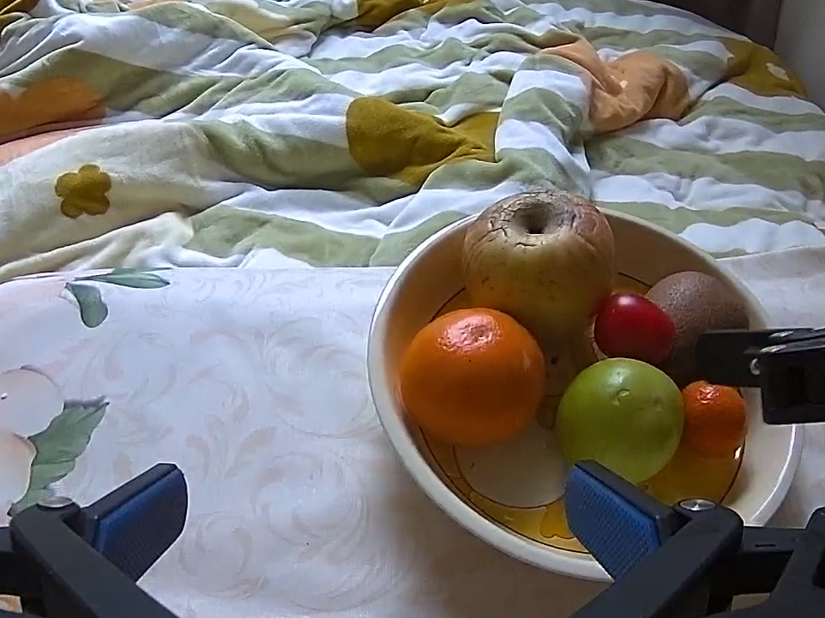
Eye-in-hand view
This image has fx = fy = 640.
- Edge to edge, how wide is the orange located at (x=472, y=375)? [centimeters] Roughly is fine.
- Probably around 6 cm.
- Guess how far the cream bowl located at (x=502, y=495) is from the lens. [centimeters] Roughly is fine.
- Close to 25 cm.
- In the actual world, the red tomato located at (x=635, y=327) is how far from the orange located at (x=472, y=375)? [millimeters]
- About 73 mm apart.
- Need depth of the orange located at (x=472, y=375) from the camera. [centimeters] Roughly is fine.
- I'd estimate 24 cm.
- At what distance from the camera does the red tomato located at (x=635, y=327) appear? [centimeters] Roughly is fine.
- It's roughly 25 cm from the lens.
